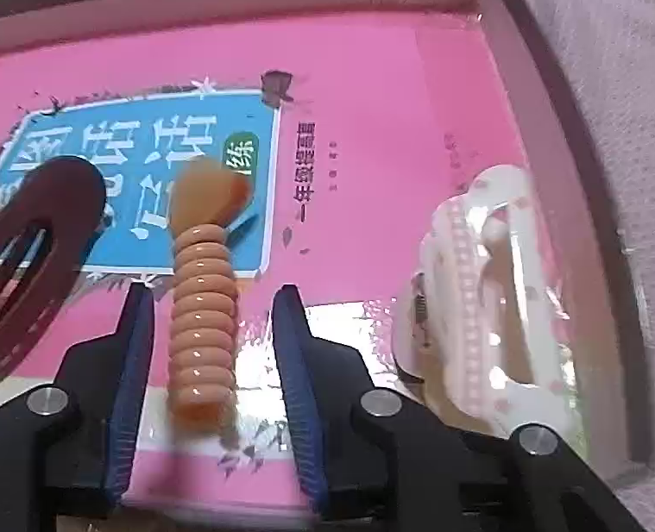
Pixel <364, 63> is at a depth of 21.3 cm.
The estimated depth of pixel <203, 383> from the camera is 13.2 cm.
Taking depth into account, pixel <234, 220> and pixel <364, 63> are 9.6 cm apart.
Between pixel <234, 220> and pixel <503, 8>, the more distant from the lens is pixel <503, 8>.
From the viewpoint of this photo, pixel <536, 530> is 6.3 cm away.
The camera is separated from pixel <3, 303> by 14.8 cm.
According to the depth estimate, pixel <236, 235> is 17.3 cm from the camera.
